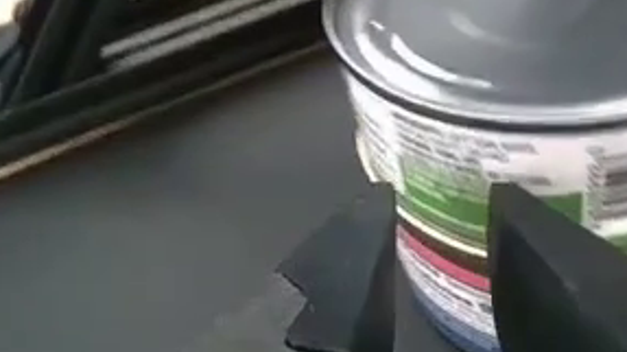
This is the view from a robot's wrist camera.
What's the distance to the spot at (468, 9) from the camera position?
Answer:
Estimated at 11.4 cm.
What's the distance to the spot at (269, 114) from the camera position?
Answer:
Estimated at 23.8 cm.
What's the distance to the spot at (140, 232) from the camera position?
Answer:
Estimated at 21.3 cm.
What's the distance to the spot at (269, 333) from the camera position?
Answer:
Estimated at 6.4 cm.
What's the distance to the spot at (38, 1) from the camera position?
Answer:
Estimated at 23.5 cm.
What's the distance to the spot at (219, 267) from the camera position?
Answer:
Estimated at 19.5 cm.
